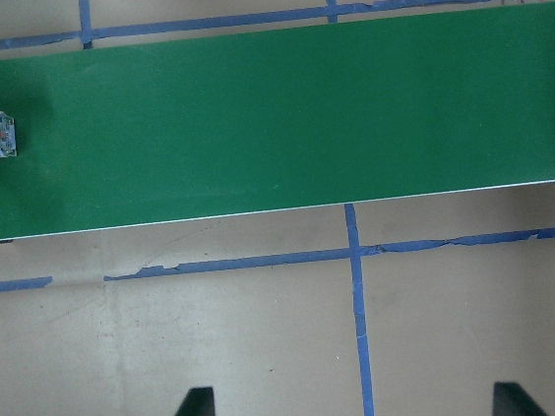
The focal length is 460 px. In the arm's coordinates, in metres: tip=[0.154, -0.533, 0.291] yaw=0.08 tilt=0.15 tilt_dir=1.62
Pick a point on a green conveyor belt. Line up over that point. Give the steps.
Green conveyor belt: pixel (418, 104)
Where the gripper would land: (329, 300)
Offset right in the picture ~ 0.076 m
Offset up in the picture ~ 0.170 m
Picture right, in the arm's axes = (cos(yaw), sin(yaw)) = (cos(0.08), sin(0.08)) = (0.997, 0.080)
Picture up, in the arm's axes = (-sin(yaw), cos(yaw)) = (-0.080, 0.997)
Move = offset right * picture right + offset up * picture up = 0.076 * (0.997, 0.080) + 0.170 * (-0.080, 0.997) = (0.062, 0.176) m
Target = tip + move = (0.154, -0.533) + (0.062, 0.176) = (0.216, -0.357) m
Distance to move = sqrt(0.062**2 + 0.176**2) = 0.187 m
Already lined up (within 0.02 m)? 0.187 >= 0.02, so no
